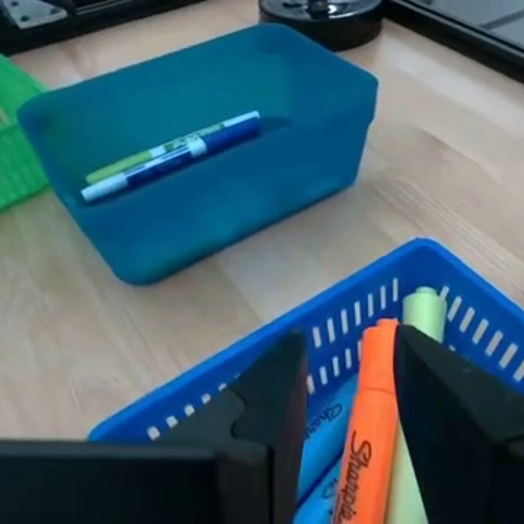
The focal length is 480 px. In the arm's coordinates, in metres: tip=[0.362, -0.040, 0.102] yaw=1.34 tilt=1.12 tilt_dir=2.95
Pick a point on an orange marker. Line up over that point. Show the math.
Orange marker: pixel (374, 422)
Going straight down, the gripper lands at: (349, 466)
Offset right in the picture ~ 0.010 m
Offset up in the picture ~ 0.014 m
Picture right, in the arm's axes = (cos(yaw), sin(yaw)) = (cos(1.34), sin(1.34)) = (0.229, 0.973)
Picture up, in the arm's axes = (-sin(yaw), cos(yaw)) = (-0.973, 0.229)
Move = offset right * picture right + offset up * picture up = 0.010 * (0.229, 0.973) + 0.014 * (-0.973, 0.229) = (-0.011, 0.013) m
Goal = tip + move = (0.362, -0.040) + (-0.011, 0.013) = (0.351, -0.027) m
Length of the move = sqrt((-0.011)**2 + 0.013**2) = 0.017 m
Lined up before the move (within 0.02 m)? 0.017 < 0.02, so yes
